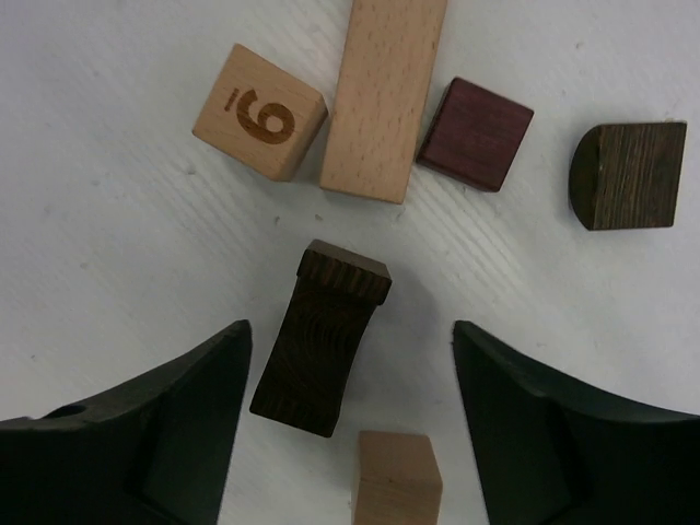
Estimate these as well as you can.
Versus the light tan block at (260, 115), is the dark brown block at (477, 130) further right or further left in the image? Answer: right
is a 58 millimeters opening between the fingers too small for the dark brown block at (477, 130)? (Y/N) Answer: N
